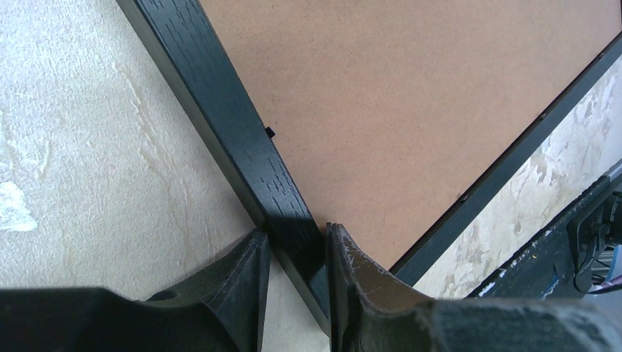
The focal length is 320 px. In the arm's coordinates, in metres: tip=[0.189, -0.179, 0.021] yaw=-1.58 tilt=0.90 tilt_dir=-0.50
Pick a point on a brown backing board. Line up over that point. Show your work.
Brown backing board: at (398, 87)
Spot straight below the gripper: (299, 232)
Offset right in the image ≈ 0.061 m
Offset up in the image ≈ 0.075 m
Image right, in the arm's axes = (cos(yaw), sin(yaw)) = (cos(-1.58), sin(-1.58)) = (-0.009, -1.000)
Image up, in the arm's axes = (-sin(yaw), cos(yaw)) = (1.000, -0.009)
Move = offset right * image right + offset up * image up = 0.061 * (-0.009, -1.000) + 0.075 * (1.000, -0.009) = (0.074, -0.062) m
Target = tip + move = (0.189, -0.179) + (0.074, -0.062) = (0.263, -0.241) m
Distance to move = sqrt(0.074^2 + (-0.062)^2) = 0.097 m
Lined up before moving (within 0.02 m)? 0.097 >= 0.02, so no
